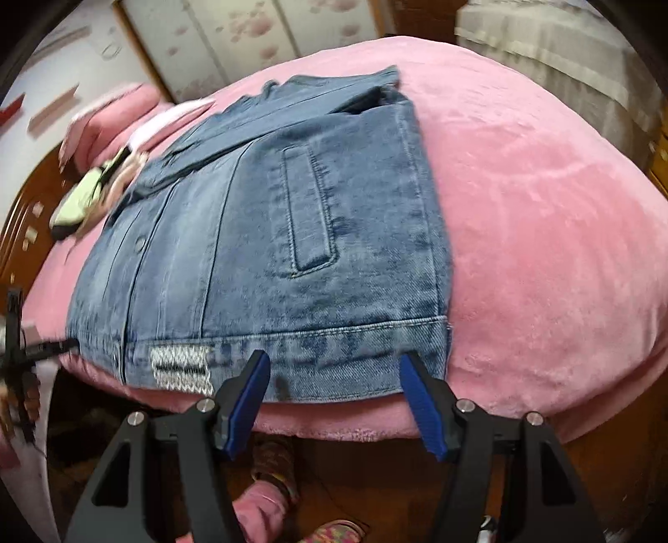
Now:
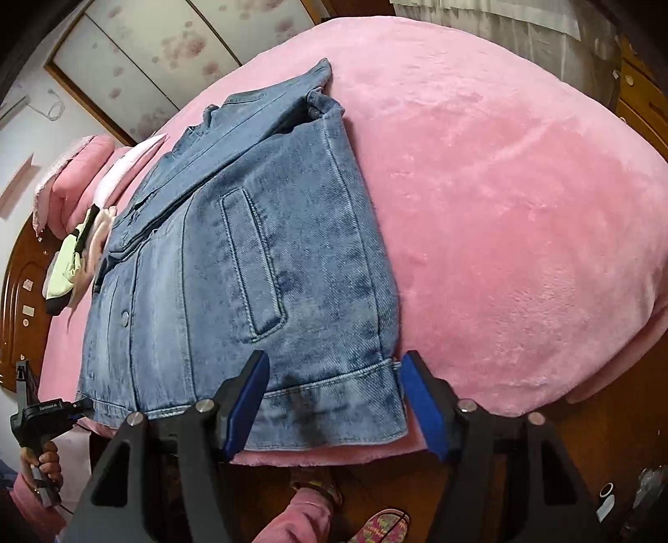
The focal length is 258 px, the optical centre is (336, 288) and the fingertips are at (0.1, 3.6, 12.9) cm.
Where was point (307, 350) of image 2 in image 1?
[355, 292]
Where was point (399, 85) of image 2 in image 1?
[464, 102]
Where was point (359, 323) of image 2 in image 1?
[416, 275]
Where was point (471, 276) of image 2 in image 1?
[518, 257]
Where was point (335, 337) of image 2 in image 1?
[388, 284]
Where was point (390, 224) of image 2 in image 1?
[450, 200]
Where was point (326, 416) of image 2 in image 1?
[363, 363]
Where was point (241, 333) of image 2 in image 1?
[280, 268]
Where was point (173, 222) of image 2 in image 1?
[224, 161]
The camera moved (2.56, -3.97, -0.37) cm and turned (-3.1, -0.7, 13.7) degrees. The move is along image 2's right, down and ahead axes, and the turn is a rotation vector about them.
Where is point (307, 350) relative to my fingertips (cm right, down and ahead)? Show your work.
Match in image 1: (355, 292)
Lens distortion: small
With the camera's turn undone = (355, 292) rotated by (3.1, 0.7, -13.7) degrees = (357, 273)
Shift in y = 273 - 350 = -77 px
Pixels from centre = 273 - 288 = -15 px
Depth = (focal length × move down - pixels from centre × move ahead) / shift = (258 × (-3.97) - (-15) × (-0.37)) / (-77) = (-1024.26 - 5.55) / (-77) = -1029.81 / (-77) = 13.4 cm
Right of the camera = (x - centre x) × depth / focal length = (307 - 336) × 13.4 / 258 = -1.5 cm
Down from the camera = (y - centre y) × depth / focal length = (350 - 288) × 13.4 / 258 = 3.2 cm
Offset = (right, down, depth) - fingertips = (-1.5, 3.2, 13.4) - (0.1, 3.6, 12.9) = (-1.6, -0.4, 0.5) cm
If I closed now, would that point be between the fingertips? maybe
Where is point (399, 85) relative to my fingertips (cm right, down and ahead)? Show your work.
Match in image 1: (464, 102)
Lens distortion: too large to triangulate
Depth ≈ 18.4 cm
Right of the camera ≈ 6.1 cm
Down from the camera ≈ -19.5 cm
Offset = (right, down, depth) - fingertips = (6.1, -19.5, 18.4) - (0.1, 3.6, 12.9) = (6.0, -23.1, 5.5) cm
If I closed now, would that point be between the fingertips? no
